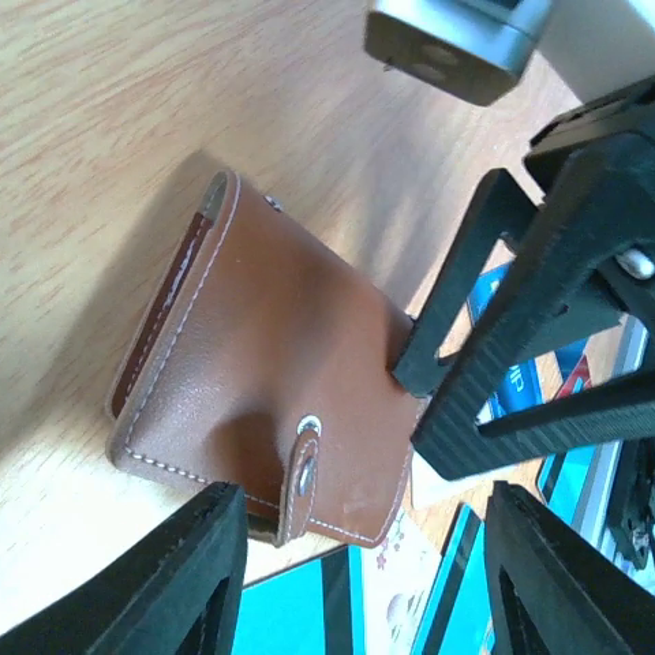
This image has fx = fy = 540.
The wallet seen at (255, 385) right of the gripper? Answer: nope
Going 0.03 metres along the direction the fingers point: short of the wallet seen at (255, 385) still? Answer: yep
